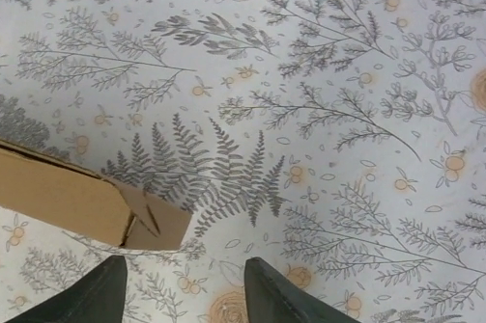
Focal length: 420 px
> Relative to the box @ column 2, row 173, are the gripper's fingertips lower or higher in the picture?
Lower
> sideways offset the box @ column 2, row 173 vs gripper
Left by 3.8 inches
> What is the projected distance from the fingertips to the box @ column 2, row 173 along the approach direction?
About 3.0 inches
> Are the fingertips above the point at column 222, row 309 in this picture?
Yes
